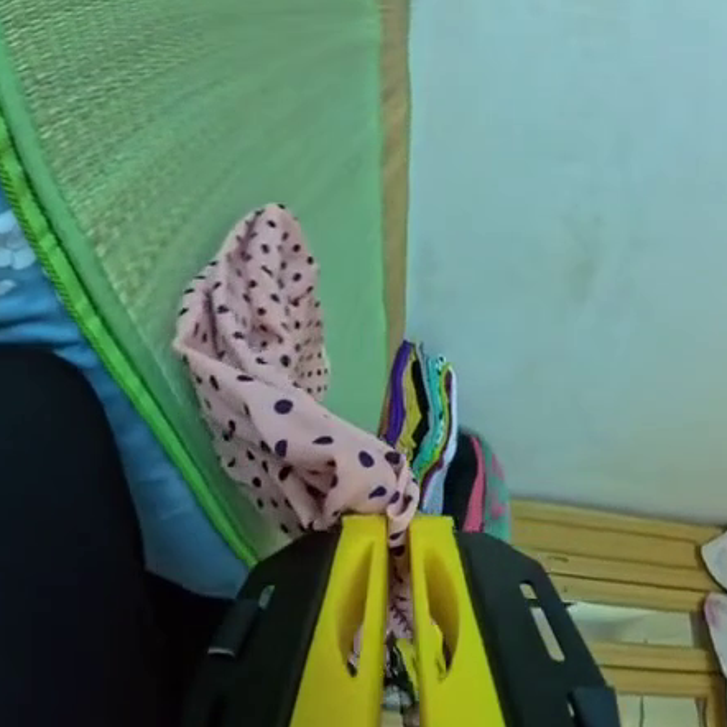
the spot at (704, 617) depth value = 66.2 inches.
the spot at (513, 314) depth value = 64.3 inches.
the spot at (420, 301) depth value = 66.5 inches.
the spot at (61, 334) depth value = 10.5 inches.
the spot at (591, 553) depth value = 79.0 inches.
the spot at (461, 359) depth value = 71.7 inches.
